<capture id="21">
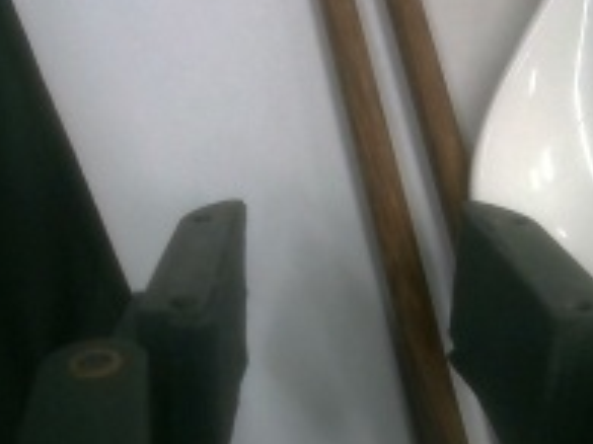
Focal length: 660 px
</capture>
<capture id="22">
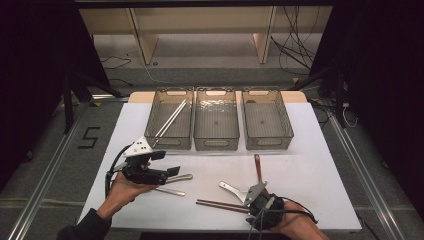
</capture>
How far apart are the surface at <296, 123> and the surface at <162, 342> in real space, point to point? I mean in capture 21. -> Approx. 6.0 centimetres
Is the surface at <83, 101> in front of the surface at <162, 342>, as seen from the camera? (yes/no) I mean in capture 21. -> No
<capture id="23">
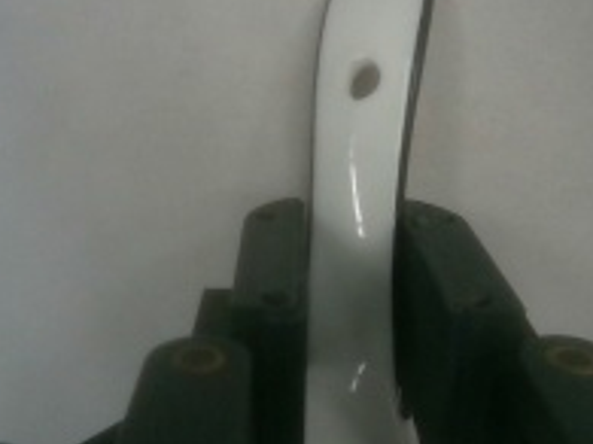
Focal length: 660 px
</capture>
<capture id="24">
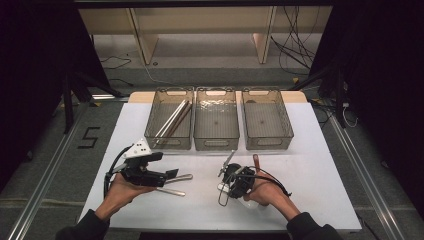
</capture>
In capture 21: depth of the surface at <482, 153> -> Approx. 10.8 centimetres
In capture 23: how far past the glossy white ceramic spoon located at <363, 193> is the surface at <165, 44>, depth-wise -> Approx. 2.1 centimetres
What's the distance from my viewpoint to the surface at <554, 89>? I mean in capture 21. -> Approx. 11.2 centimetres
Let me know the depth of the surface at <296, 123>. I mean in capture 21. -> Approx. 12.1 centimetres
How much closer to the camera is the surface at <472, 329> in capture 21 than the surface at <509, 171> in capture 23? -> 2.3 centimetres
